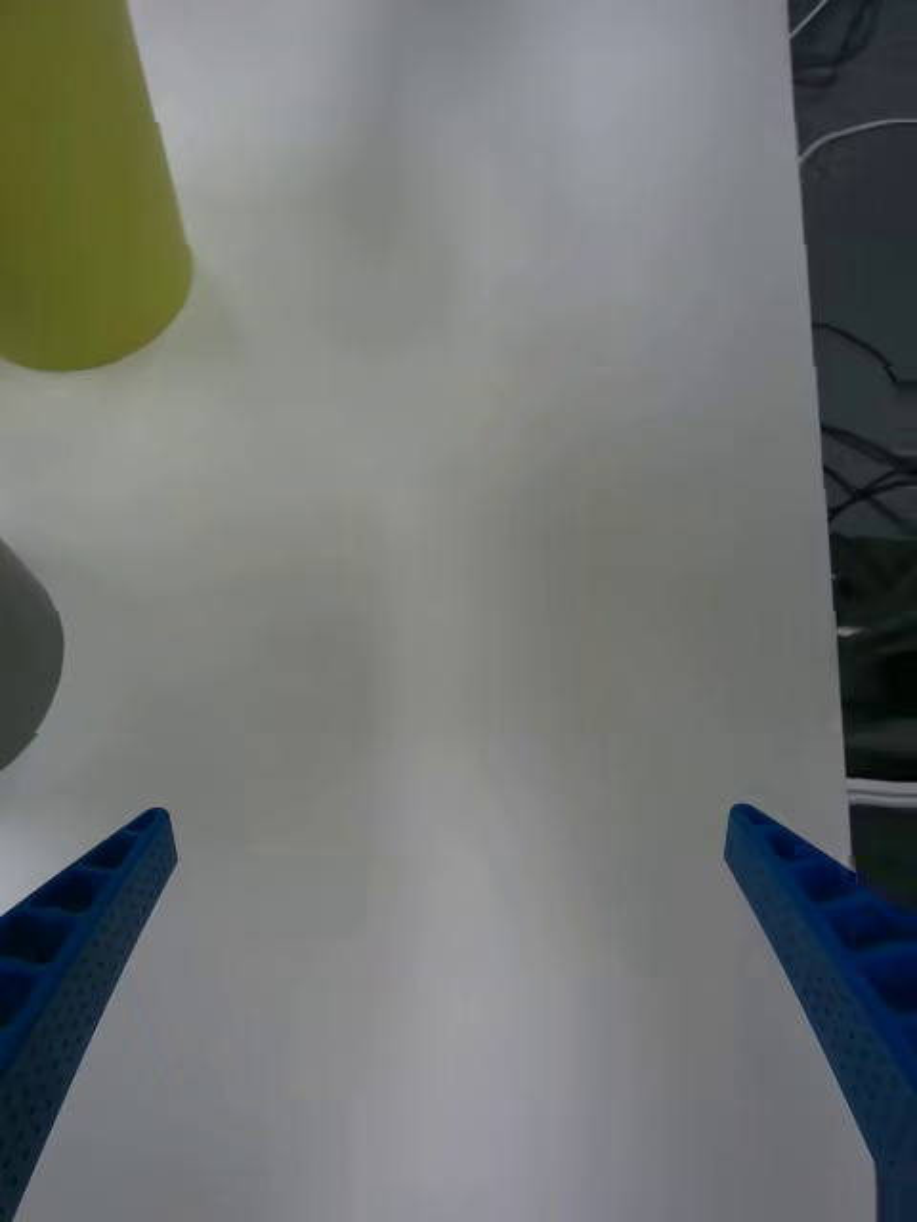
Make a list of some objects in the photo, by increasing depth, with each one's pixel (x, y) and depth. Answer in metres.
- yellow-green cup: [96, 256], 0.428 m
- black cable: [883, 484], 1.314 m
- black cable: [877, 453], 1.349 m
- black cable: [828, 327], 1.448 m
- black cable: [818, 71], 1.709 m

